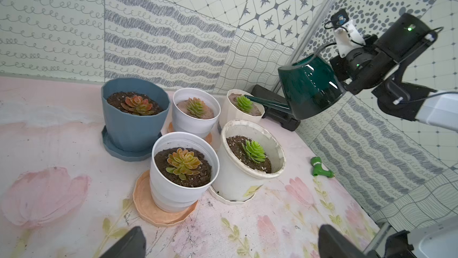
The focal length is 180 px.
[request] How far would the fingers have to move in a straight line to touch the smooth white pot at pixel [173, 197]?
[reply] The smooth white pot at pixel [173, 197] is 24.7 centimetres away.
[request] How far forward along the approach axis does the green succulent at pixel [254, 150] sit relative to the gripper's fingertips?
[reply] 31.1 centimetres.
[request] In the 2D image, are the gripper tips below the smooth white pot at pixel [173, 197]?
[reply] Yes.
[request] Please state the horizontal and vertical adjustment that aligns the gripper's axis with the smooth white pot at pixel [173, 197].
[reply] To center the smooth white pot at pixel [173, 197] on the tool axis, the gripper moves 10.1 centimetres to the left and 14.7 centimetres down.
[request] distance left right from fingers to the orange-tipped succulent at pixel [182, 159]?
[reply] About 9.3 centimetres to the left.
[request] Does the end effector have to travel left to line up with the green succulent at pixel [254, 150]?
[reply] No.
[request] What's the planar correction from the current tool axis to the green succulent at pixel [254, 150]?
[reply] The alignment correction needed for the green succulent at pixel [254, 150] in the gripper's own frame is 5.4 centimetres to the right and 14.4 centimetres down.
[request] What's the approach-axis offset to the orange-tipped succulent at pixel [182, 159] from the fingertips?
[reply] 22.1 centimetres or so.
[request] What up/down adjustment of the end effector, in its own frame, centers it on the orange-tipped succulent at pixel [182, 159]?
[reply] The up/down offset of the orange-tipped succulent at pixel [182, 159] from the tool axis, in the end effector's frame, is 10.7 centimetres down.
